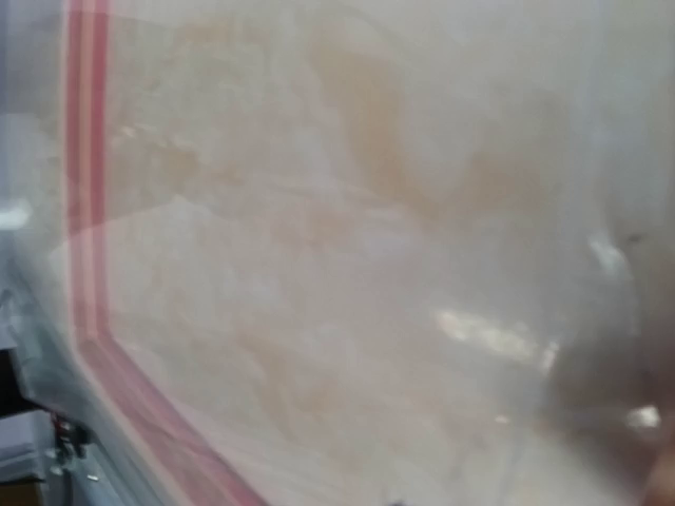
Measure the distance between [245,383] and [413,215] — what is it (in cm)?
10.5

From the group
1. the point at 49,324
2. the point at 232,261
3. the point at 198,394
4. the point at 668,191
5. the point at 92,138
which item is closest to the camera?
the point at 668,191

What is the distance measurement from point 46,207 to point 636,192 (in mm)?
430

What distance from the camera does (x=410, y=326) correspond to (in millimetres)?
132

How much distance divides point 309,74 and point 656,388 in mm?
117

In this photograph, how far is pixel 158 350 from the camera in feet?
0.847

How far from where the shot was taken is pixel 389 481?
5.69 inches

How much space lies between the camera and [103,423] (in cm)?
35.4

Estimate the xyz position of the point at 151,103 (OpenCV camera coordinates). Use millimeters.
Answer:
(-81, -67, 229)

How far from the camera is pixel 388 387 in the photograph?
140mm

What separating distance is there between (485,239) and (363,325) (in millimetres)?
46

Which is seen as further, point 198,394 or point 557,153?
point 198,394

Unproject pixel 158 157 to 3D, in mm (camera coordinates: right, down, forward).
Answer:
(-77, -42, 230)

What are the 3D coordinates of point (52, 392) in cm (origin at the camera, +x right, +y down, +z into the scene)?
(-25.3, 12.6, 44.5)

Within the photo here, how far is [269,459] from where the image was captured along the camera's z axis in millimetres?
192

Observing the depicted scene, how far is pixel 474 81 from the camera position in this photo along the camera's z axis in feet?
0.358

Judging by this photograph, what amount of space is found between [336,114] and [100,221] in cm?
21.0

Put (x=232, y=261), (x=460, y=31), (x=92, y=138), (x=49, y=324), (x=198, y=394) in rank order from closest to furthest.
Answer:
(x=460, y=31) → (x=232, y=261) → (x=198, y=394) → (x=92, y=138) → (x=49, y=324)

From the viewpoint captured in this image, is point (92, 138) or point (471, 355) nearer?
point (471, 355)

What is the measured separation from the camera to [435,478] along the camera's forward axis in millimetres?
132

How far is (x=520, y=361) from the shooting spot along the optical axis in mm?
109

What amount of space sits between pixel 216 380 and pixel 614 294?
0.164 m
